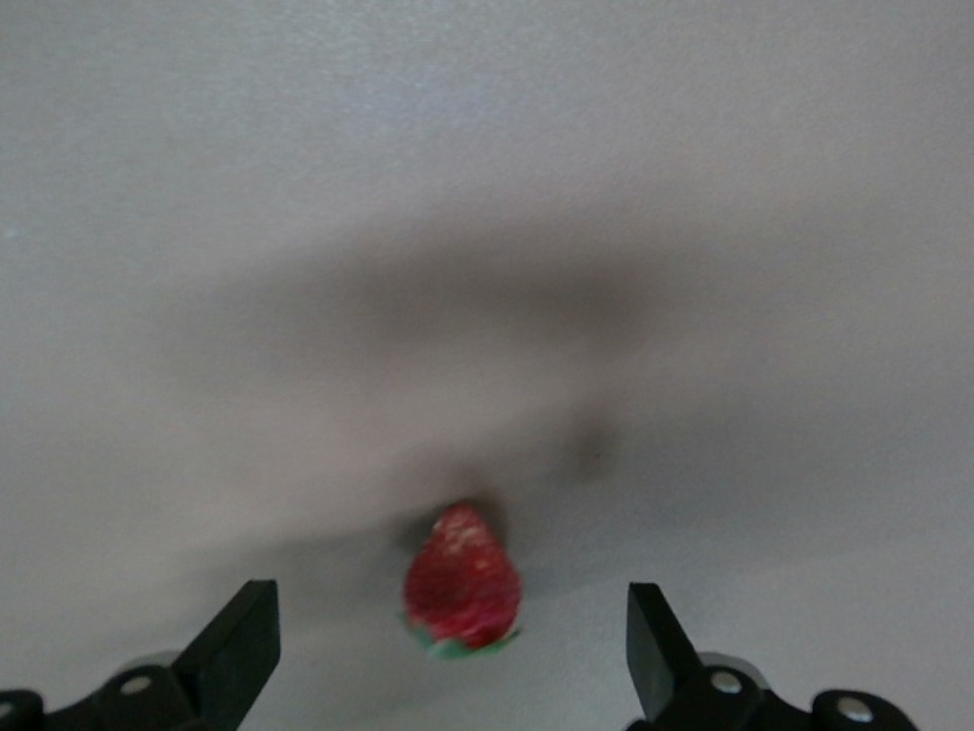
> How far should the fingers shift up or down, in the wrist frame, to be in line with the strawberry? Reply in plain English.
1.0 cm up.
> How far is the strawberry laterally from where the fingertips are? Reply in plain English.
0.3 cm to the right, approximately.
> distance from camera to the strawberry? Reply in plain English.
Around 14.3 cm.
